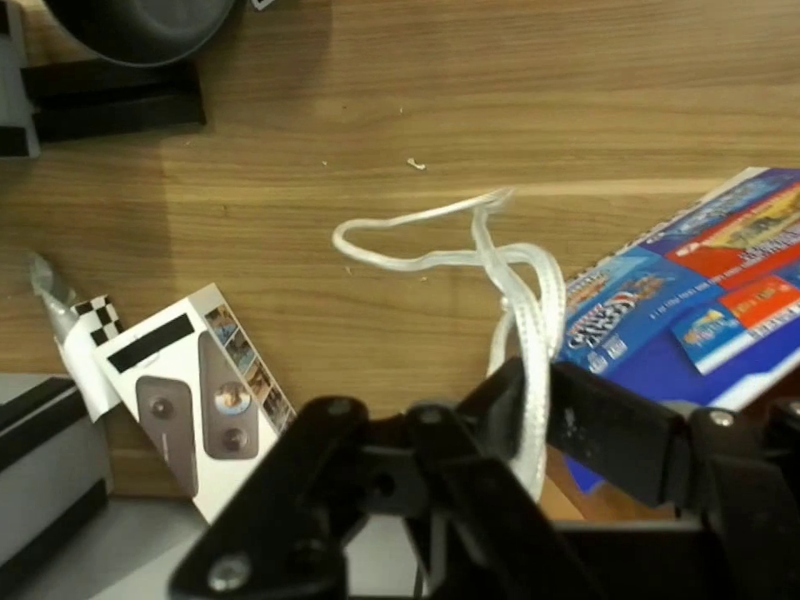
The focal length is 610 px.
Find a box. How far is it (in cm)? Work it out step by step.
Position in the image: (182, 365)
Opposite edges: (148, 438), (264, 363)
Size in the image = sqrt((264 - 148)^2 + (438 - 363)^2) = 138 px
Real size: about 12.3 cm
Distance = focal length * real size / size in the image = 610 * 12.3 / 138 = 54.4 cm
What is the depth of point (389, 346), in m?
0.591
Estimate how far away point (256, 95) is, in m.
0.538
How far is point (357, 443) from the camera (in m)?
0.115
